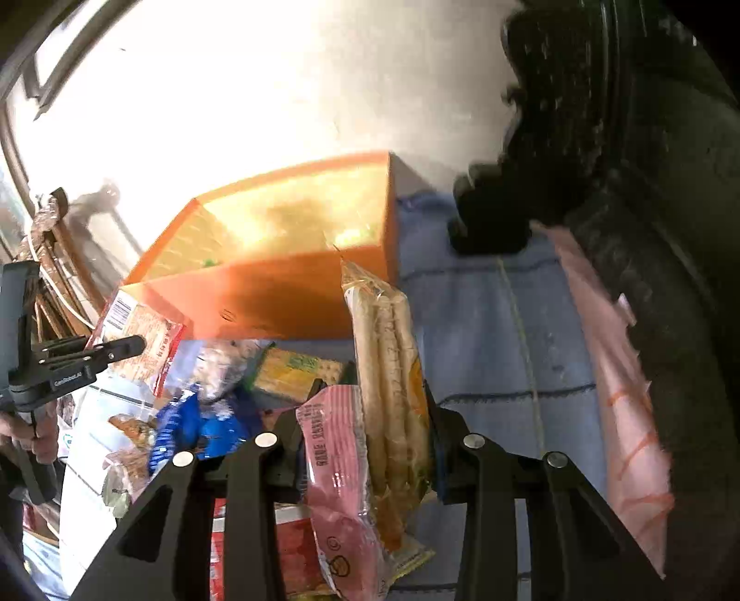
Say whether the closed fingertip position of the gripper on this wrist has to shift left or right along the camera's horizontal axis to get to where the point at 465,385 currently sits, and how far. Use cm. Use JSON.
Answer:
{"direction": "right", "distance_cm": 8.5}

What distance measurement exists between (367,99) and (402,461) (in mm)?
369

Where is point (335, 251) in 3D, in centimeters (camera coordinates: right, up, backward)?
(-2.6, 4.5, -20.2)

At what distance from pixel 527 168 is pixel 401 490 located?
0.325 m

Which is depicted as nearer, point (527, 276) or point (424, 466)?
point (424, 466)

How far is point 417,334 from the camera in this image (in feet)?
0.949

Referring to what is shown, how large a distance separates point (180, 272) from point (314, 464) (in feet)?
1.246

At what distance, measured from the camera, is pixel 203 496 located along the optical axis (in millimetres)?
62

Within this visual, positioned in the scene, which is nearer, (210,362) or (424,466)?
(424,466)

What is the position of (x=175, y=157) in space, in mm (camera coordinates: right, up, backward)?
(-325, 259, -336)

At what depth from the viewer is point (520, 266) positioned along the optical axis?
1.067ft

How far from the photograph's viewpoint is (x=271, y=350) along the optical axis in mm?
287

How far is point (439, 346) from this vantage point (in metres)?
0.277

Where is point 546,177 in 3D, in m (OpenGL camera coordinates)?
(0.201, 0.156, -0.255)

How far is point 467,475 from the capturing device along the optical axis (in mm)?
71

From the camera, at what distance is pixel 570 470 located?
0.061 metres

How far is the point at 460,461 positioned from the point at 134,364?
0.912 ft

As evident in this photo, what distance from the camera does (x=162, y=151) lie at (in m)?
0.324

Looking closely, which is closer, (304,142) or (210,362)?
(210,362)

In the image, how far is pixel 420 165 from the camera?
34.3 centimetres

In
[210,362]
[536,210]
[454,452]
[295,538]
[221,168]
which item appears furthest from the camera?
[221,168]

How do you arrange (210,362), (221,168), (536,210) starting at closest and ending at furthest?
1. (210,362)
2. (536,210)
3. (221,168)

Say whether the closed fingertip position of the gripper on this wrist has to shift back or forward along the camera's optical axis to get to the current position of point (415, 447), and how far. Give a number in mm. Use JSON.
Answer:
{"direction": "back", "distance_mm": 42}

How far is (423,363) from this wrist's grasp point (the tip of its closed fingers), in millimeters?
147

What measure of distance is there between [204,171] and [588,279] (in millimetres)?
574

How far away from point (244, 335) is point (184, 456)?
10.01 inches

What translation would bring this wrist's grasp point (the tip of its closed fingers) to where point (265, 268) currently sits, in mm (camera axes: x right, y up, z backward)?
(-88, 74, -93)
